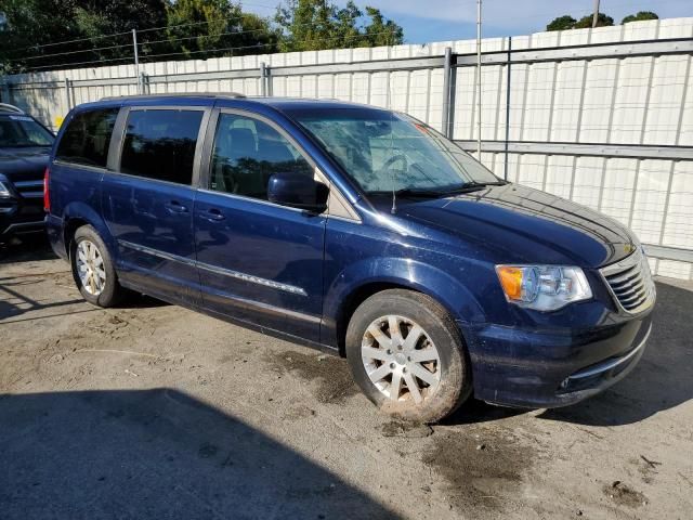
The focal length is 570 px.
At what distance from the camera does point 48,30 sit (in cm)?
2417

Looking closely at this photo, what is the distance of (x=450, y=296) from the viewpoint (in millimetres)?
2939

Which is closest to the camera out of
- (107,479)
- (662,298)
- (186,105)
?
(107,479)

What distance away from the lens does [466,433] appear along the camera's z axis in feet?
10.5

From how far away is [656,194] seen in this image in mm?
6309

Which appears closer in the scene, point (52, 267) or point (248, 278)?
point (248, 278)

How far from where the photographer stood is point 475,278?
2.89 metres

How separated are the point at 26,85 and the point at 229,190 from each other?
13676 millimetres

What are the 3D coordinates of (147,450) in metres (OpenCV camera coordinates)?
(-1.05, 1.00, 2.98)

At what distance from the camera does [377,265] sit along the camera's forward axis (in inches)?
124

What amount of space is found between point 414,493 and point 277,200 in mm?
1742

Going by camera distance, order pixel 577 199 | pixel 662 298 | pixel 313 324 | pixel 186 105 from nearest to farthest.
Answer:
pixel 313 324 < pixel 186 105 < pixel 662 298 < pixel 577 199

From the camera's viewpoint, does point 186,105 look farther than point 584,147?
No

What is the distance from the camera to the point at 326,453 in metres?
2.98

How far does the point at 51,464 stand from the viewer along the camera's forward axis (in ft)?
9.36

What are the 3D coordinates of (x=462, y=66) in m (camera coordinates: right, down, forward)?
(1.50, -2.50, 7.31)

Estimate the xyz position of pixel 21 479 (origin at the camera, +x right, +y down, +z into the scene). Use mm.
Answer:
(-1568, 1057, 2725)

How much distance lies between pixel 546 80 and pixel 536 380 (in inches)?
196

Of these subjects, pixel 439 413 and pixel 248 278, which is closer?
pixel 439 413

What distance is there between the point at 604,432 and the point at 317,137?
2440mm

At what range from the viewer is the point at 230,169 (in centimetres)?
386

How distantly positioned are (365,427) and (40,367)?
2.38m

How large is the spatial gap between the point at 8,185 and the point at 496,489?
6435 millimetres
